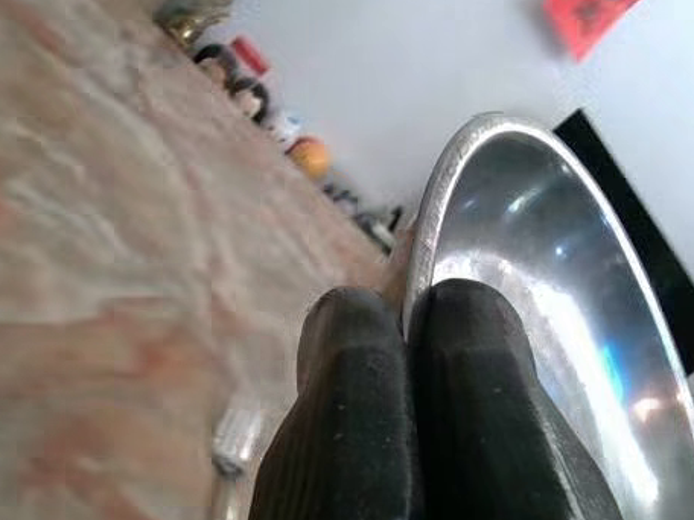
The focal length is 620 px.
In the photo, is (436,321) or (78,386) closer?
(436,321)

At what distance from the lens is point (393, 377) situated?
0.070m

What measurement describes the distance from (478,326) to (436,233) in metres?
0.028

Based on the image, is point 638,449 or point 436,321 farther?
point 638,449

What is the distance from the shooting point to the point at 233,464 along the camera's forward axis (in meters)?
0.344

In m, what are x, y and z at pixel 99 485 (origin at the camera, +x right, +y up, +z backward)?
(-0.107, -0.098, -0.264)

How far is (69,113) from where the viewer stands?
19.19 inches

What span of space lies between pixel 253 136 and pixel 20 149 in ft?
1.660

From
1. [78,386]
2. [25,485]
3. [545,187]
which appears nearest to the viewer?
[545,187]

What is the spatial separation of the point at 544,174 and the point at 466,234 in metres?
0.034

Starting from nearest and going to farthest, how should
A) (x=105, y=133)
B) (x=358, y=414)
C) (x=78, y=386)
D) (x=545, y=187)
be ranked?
(x=358, y=414), (x=545, y=187), (x=78, y=386), (x=105, y=133)

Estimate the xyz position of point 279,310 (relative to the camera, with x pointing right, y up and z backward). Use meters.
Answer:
(-0.059, -0.045, -0.540)

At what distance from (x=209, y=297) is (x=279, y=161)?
475 millimetres

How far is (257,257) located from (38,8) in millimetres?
308

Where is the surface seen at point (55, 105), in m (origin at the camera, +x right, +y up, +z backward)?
(-0.221, 0.117, -0.477)

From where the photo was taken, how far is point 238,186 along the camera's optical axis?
680mm

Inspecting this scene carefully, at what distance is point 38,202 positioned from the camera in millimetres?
372

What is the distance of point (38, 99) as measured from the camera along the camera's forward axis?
463 mm

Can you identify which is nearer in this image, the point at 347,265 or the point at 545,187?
the point at 545,187

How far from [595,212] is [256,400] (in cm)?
27.5

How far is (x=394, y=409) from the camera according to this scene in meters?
0.065

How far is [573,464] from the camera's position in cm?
6.2

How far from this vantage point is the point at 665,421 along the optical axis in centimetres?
21.5
